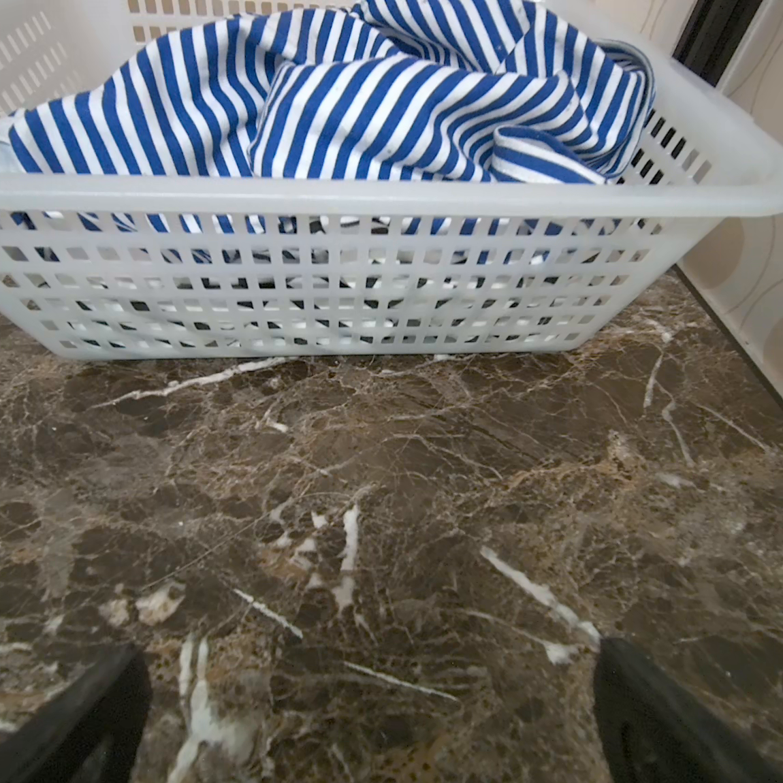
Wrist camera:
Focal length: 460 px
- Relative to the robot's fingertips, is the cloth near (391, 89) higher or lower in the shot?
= Higher
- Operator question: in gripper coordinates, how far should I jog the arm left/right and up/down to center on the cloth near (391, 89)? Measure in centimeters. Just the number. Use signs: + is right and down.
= 0.6, -11.0
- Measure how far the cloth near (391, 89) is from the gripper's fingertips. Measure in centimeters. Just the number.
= 17.9
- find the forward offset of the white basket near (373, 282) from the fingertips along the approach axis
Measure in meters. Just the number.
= 0.125
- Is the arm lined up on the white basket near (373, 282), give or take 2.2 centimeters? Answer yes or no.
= No
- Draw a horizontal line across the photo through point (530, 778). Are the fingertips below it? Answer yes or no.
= No
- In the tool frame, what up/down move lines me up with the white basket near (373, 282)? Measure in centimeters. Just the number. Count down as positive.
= -4.7
